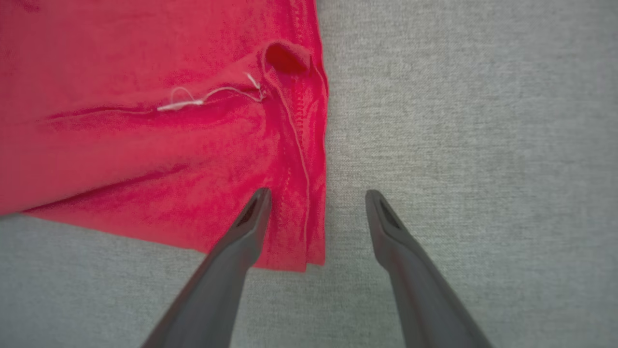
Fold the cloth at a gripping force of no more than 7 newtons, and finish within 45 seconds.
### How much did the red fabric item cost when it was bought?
The photo can't tell me what it cost.

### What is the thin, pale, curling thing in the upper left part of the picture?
A loose white thread

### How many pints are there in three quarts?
Six pints

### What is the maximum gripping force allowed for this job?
The gripping force must not exceed 7 newtons.

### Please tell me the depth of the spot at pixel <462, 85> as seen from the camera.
4.3 in

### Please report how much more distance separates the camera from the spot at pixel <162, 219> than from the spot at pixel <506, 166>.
1.0 in

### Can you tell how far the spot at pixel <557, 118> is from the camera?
4.1 in

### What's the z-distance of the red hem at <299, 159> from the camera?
4.5 in

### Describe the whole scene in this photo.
A piece of red fabric, with visible stitching and a loose white thread, lies partly folded on a grey woven-looking surface. Two dark gripper fingers reach in from the bottom edge, one over the fabric's lower edge and the other over the bare grey surface.

